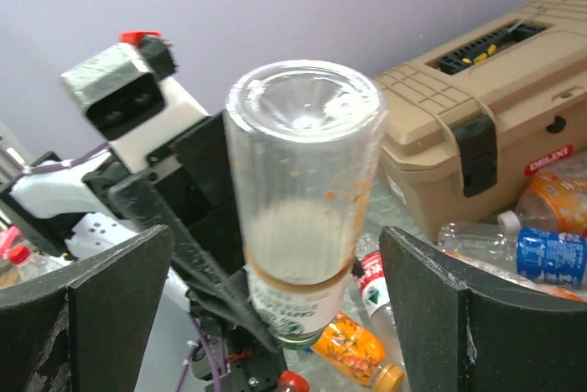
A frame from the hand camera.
To get to the orange bottle at x=349, y=346 in this view, which way must the tan toolbox at x=494, y=117 slide, left or right?
Answer: Left.
For the orange bottle at x=349, y=346 to reach the tan toolbox at x=494, y=117, which vertical direction in the image does it need to move?
Answer: Up.
